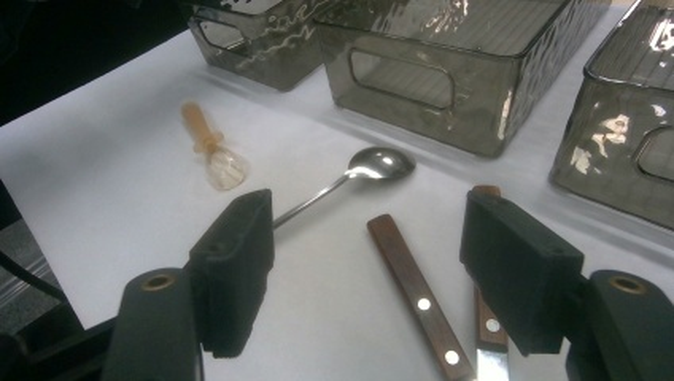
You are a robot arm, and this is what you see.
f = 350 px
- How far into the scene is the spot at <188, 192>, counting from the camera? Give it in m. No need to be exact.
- 0.27m.
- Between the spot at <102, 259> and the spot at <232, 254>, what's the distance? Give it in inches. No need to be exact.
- 9in.
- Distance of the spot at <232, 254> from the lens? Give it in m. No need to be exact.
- 0.07m.
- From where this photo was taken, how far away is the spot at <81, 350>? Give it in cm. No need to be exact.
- 6cm.
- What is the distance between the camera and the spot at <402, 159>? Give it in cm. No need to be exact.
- 24cm.
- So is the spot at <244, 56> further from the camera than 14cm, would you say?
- Yep.
